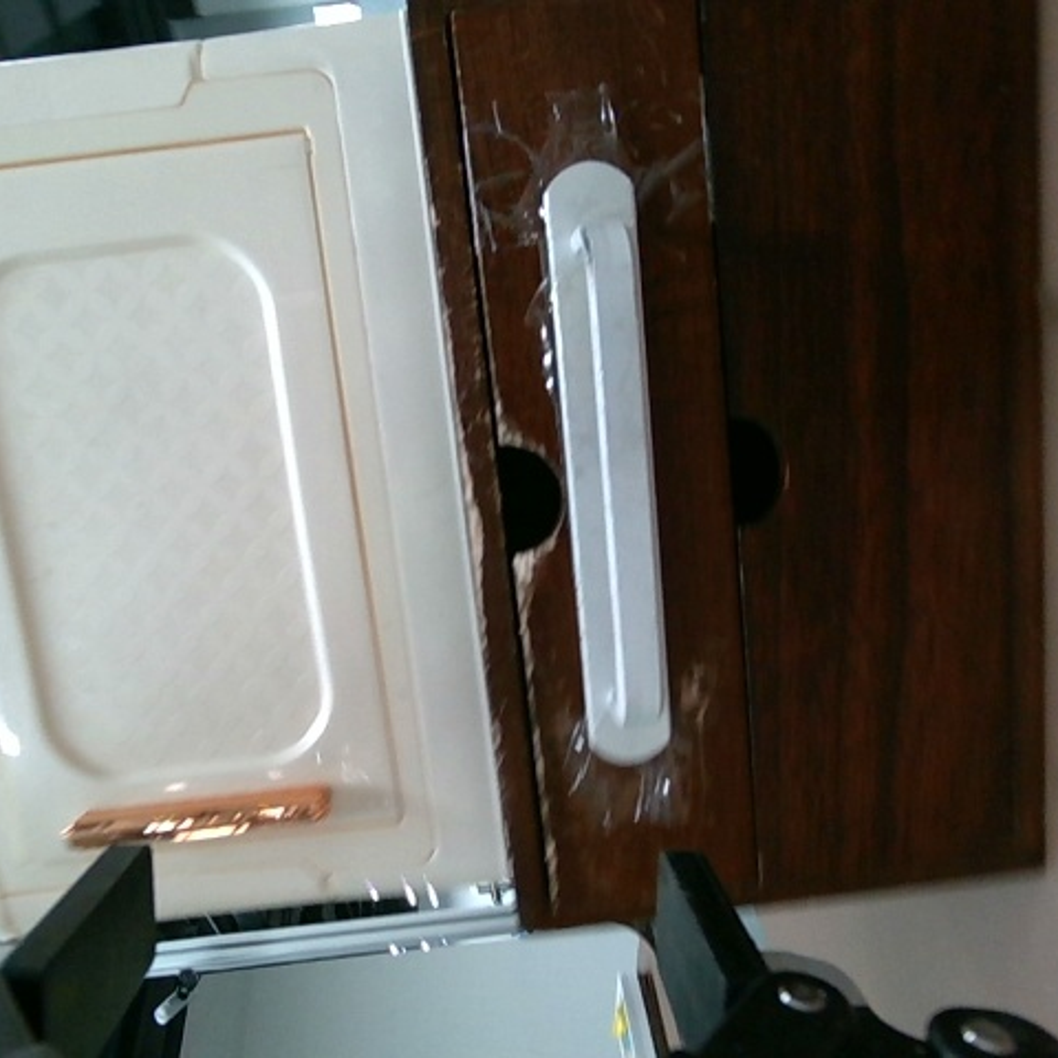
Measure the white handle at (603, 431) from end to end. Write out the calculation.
Actual span ≈ 22.2 cm
Edge pixels: (585, 161), (626, 764)
Span in pixels = √((626 − 585)² + (764 − 161)²) = 604 px
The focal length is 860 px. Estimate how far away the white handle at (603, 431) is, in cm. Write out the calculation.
Distance from the camera = focal length × actual span / span in pixels = 860 × 22.2 / 604 = 31.6 cm
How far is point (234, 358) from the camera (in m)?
0.325
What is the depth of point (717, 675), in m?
0.333
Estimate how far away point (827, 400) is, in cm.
31.8
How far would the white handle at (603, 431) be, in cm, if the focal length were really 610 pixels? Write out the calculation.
Distance from the camera = focal length × actual span / span in pixels = 610 × 22.2 / 604 = 22.4 cm
